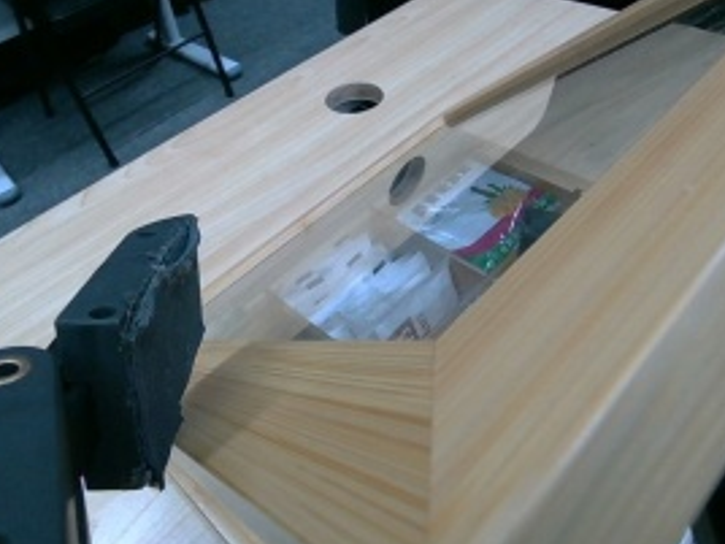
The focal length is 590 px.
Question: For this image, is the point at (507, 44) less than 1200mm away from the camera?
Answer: Yes

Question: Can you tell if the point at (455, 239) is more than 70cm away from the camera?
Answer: No

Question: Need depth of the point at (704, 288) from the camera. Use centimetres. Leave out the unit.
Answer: 5.9

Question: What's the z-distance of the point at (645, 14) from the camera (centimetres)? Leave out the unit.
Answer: 22.7

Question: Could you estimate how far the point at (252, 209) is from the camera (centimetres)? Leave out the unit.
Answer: 41.6

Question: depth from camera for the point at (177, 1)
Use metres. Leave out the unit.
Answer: 2.143

